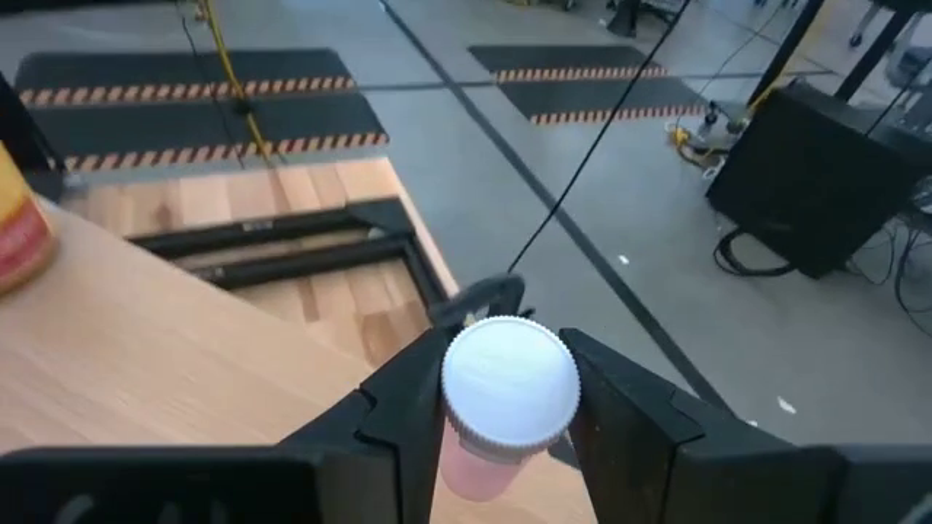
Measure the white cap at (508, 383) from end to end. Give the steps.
Actual size ≈ 2.6 cm
Edge pixels: (480, 322), (539, 450)
Size in the image = √((539 - 480)² + (450 - 322)²) = 141 px
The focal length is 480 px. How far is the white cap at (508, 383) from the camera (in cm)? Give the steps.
Distance from the camera = focal length × actual size / size in the image = 480 × 2.6 / 141 = 8.9 cm
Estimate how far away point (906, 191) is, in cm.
157.4
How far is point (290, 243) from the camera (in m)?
0.474
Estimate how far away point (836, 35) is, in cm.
392.9
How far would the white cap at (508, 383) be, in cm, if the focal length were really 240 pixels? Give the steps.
Distance from the camera = focal length × actual size / size in the image = 240 × 2.6 / 141 = 4.4 cm
